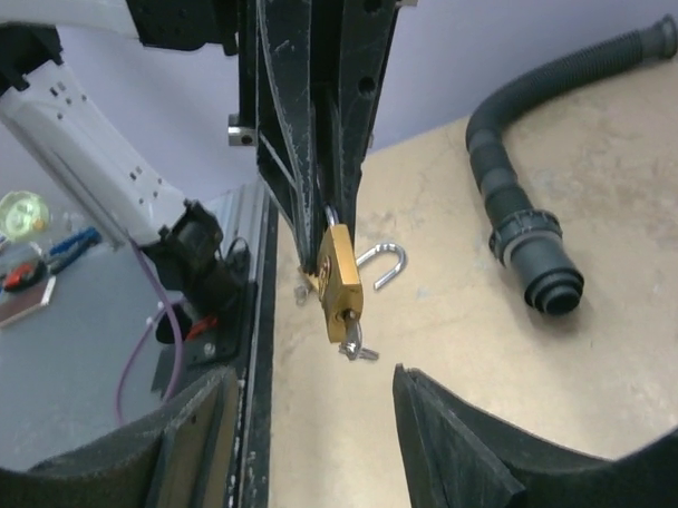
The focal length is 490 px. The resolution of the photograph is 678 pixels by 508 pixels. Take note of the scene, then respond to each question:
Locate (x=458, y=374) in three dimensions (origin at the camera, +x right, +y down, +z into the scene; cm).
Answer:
(10.9, 11.1, 44.4)

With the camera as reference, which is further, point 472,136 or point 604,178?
point 472,136

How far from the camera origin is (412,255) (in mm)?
585

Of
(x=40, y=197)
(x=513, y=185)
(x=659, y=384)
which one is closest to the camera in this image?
(x=659, y=384)

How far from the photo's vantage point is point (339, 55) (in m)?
0.21

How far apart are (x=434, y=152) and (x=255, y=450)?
19.32 inches

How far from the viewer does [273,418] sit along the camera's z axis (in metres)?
0.49

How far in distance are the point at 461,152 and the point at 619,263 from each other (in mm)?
301

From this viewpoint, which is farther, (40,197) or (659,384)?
(40,197)

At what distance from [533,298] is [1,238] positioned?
1413 mm

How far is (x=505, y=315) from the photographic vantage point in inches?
18.57

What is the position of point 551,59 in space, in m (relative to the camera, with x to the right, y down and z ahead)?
(0.324, -0.297, 0.751)

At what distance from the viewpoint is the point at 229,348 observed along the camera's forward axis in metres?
0.57

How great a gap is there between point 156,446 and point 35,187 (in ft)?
3.68

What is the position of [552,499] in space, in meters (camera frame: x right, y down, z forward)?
(0.021, 0.025, 0.048)

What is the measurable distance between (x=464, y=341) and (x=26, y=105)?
46.7 cm

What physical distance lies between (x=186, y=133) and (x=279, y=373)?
0.47 metres

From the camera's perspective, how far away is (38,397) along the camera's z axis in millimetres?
651

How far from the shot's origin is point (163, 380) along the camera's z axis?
0.58 metres

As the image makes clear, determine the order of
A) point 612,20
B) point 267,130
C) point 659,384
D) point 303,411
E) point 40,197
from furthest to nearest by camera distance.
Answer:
point 40,197, point 612,20, point 303,411, point 659,384, point 267,130

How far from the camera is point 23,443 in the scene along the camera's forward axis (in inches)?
23.31

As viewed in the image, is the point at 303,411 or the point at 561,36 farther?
the point at 561,36

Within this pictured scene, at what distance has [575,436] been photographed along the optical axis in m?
0.37
